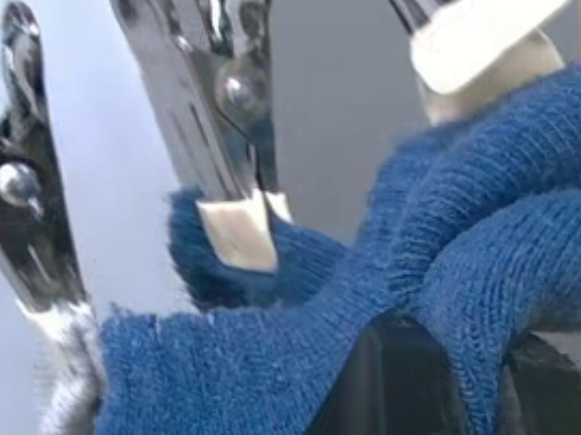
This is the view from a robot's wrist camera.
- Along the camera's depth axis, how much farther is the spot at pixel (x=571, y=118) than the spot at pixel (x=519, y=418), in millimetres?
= 29
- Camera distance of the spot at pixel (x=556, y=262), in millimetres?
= 94
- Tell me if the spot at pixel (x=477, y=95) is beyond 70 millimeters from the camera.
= Yes
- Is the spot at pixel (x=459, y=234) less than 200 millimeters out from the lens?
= Yes
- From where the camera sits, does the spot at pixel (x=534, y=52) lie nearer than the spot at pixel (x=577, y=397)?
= No
